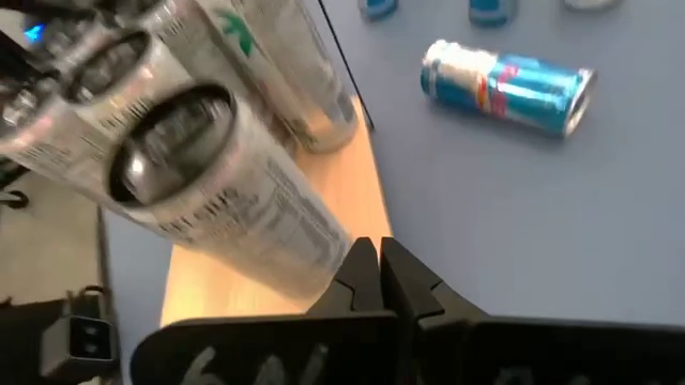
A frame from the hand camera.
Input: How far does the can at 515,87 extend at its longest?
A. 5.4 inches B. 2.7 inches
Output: A.
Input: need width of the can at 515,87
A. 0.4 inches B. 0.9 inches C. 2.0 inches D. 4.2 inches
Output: C.
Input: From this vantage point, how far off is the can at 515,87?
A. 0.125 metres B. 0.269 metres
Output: B.
